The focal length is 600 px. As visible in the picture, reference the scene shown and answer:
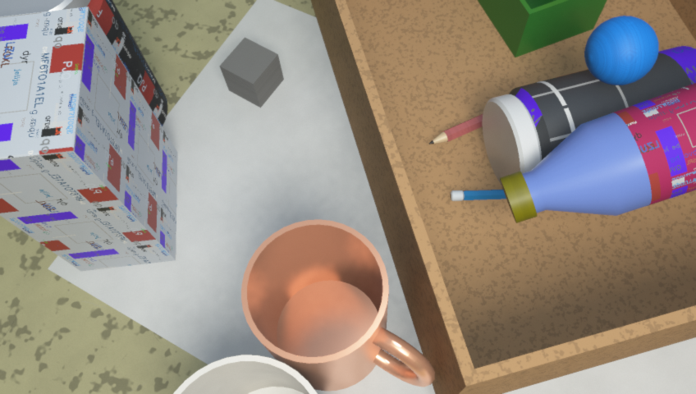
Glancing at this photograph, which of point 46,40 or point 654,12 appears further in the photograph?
point 654,12

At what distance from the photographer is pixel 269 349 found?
0.985 feet

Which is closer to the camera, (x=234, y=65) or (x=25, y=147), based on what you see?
(x=25, y=147)

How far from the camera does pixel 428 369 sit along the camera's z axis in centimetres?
31.9

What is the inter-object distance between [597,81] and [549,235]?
0.364 ft

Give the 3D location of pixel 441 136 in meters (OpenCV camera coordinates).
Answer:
(0.072, -0.046, 0.457)

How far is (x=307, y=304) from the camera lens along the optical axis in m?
0.41

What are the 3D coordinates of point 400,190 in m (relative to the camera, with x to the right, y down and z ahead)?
(0.028, -0.004, 0.320)

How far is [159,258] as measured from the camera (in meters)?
0.43

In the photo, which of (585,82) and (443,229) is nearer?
(585,82)

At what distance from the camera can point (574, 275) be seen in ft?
1.36

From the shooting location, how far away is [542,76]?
0.49m

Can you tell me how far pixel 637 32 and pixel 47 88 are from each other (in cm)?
33.3

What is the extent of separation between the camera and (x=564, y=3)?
45.4cm

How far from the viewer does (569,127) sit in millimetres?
384

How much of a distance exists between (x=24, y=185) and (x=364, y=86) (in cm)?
19.1

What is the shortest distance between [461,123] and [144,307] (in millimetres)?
269
